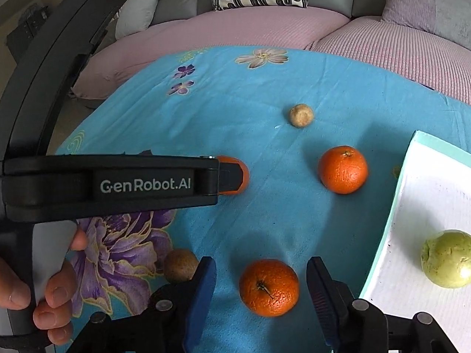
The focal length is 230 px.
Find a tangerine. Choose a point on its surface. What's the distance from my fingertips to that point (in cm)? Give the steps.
Where the fingertips would meet: pixel (260, 266), depth ≈ 12.9 cm
Tangerine: pixel (269, 284), depth ≈ 12.0 cm
Ahead = object depth - fingertip depth = 12.0 - 12.9 = -0.9 cm
Right of the fingertips ≈ 0.5 cm
Down from the fingertips ≈ 0.8 cm
Total distance = √(ahead² + right² + down²) = √((-0.9)² + 0.5² + 0.8²) = 1.3 cm
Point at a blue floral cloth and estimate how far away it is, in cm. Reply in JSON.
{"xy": [224, 100], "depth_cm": 26.2}
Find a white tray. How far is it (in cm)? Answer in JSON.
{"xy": [446, 189], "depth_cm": 15.1}
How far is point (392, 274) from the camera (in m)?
0.129
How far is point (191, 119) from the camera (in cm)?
25.2
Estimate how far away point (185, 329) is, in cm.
6.8
